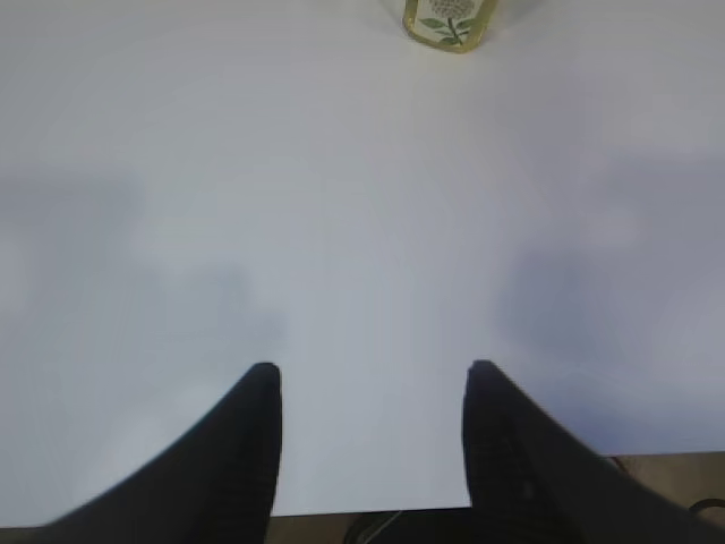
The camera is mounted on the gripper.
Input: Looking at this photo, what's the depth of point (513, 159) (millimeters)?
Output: Roughly 394 millimeters
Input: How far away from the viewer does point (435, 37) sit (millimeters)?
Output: Roughly 399 millimeters
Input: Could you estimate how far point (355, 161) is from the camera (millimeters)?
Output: Roughly 389 millimeters
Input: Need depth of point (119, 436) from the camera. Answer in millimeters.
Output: Roughly 339 millimeters
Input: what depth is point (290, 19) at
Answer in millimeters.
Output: Roughly 412 millimeters
